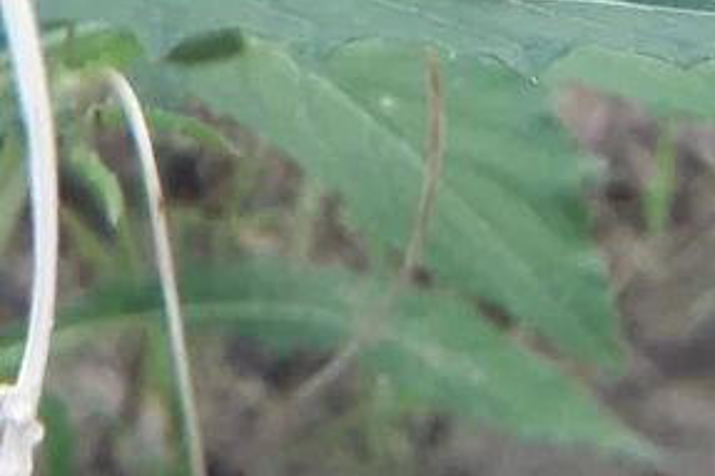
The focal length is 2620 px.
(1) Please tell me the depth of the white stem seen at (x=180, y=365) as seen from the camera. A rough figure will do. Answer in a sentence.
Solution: The camera depth at the white stem seen at (x=180, y=365) is 21 cm.
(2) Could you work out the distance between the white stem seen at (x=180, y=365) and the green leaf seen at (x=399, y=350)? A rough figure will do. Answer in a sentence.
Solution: The estimated distance from the green leaf seen at (x=399, y=350) to the white stem seen at (x=180, y=365) is 3 cm.
